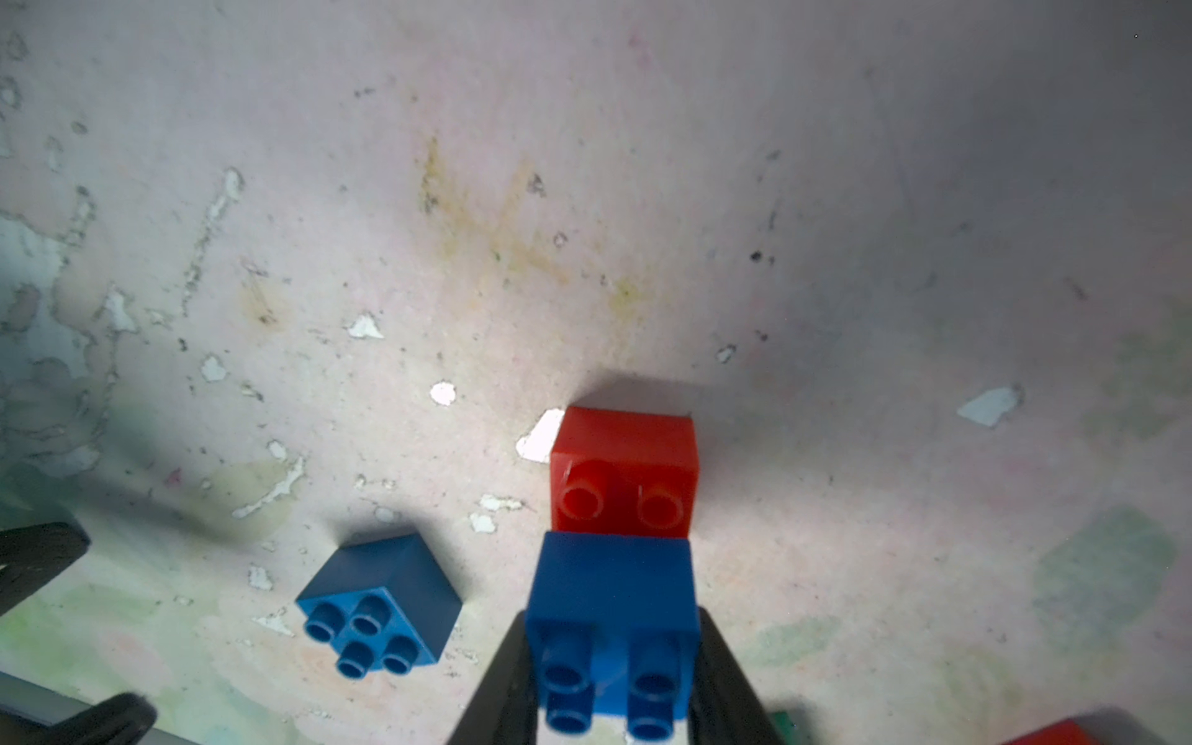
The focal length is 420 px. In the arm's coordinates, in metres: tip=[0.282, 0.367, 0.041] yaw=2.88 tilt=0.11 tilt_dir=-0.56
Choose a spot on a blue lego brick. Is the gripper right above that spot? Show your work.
Blue lego brick: pixel (613, 613)
Spot straight below the gripper: (604, 622)
Error right in the picture ≈ 0.003 m
Error up in the picture ≈ 0.018 m
Picture right, in the arm's axes = (cos(yaw), sin(yaw)) = (cos(2.88), sin(2.88)) = (-0.966, 0.259)
Picture up, in the arm's axes = (-sin(yaw), cos(yaw)) = (-0.259, -0.966)
Move = error right · picture right + error up · picture up = 0.003 · (-0.966, 0.259) + 0.018 · (-0.259, -0.966) = (-0.008, -0.017) m
New position = tip + move = (0.282, 0.367) + (-0.008, -0.017) = (0.274, 0.350) m
Length of the move = √((-0.008)² + (-0.017)²) = 0.019 m
Lined up (within 0.02 m)? 0.019 < 0.02, so yes
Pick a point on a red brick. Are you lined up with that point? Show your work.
Red brick: pixel (626, 470)
Spot straight below the gripper: (604, 622)
Error right in the picture ≈ 0.004 m
Error up in the picture ≈ 0.034 m
Picture right, in the arm's axes = (cos(yaw), sin(yaw)) = (cos(2.88), sin(2.88)) = (-0.966, 0.259)
Picture up, in the arm's axes = (-sin(yaw), cos(yaw)) = (-0.259, -0.966)
Move = error right · picture right + error up · picture up = 0.004 · (-0.966, 0.259) + 0.034 · (-0.259, -0.966) = (-0.013, -0.032) m
New position = tip + move = (0.282, 0.367) + (-0.013, -0.032) = (0.269, 0.335) m
Length of the move = √((-0.013)² + (-0.032)²) = 0.035 m
Lined up (within 0.02 m)? 0.035 ≥ 0.02, so no
